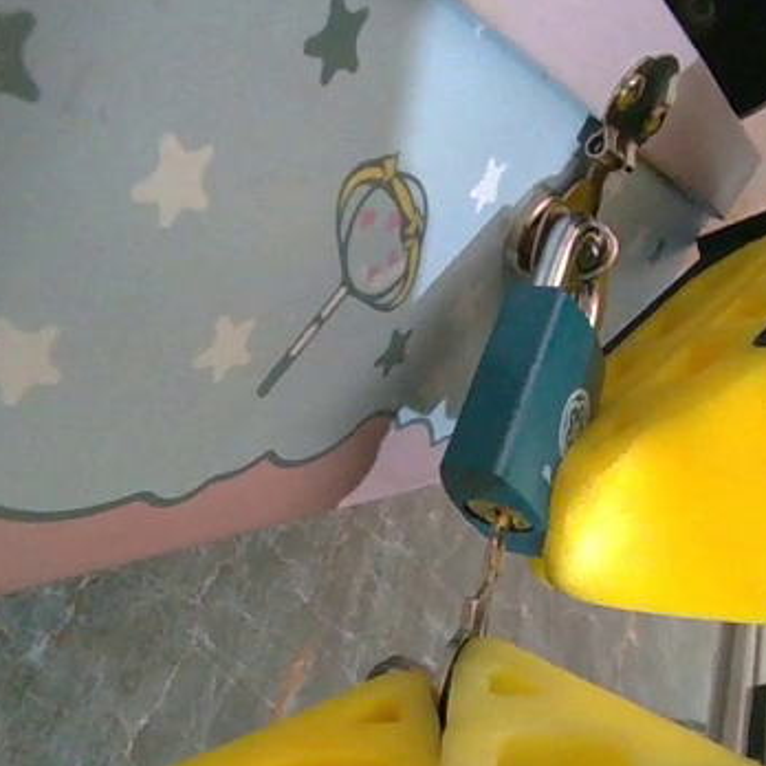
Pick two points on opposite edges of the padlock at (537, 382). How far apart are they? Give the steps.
True size ≈ 4.0 cm
Edge pixels: (482, 531), (597, 223)
Apparent size = √((597 - 482)² + (531 - 223)²) = 329 px
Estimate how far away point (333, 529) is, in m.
0.237
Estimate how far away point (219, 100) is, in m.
0.063
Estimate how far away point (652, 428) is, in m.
0.097
